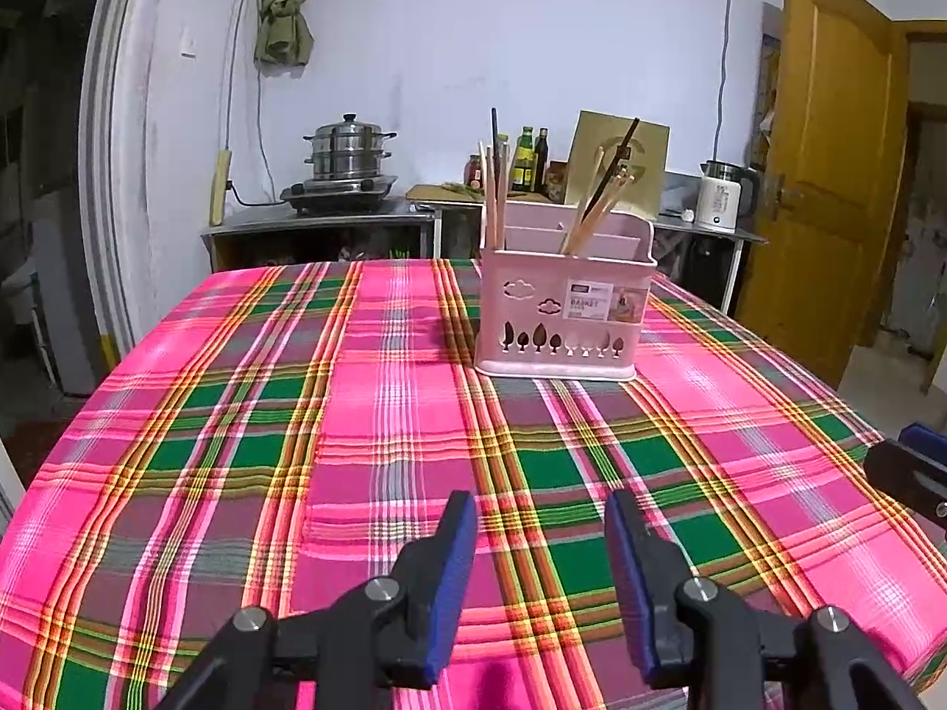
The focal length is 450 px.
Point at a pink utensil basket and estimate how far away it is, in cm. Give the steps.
Location: (554, 316)
Endpoints: (480, 287), (648, 297)
Size in the image = √((648 - 480)² + (297 - 287)²) = 168 px
Actual size ≈ 13.8 cm
Depth = focal length × actual size / size in the image = 450 × 13.8 / 168 = 37.0 cm
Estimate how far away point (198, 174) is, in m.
0.91
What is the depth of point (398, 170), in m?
1.49
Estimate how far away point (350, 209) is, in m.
1.17
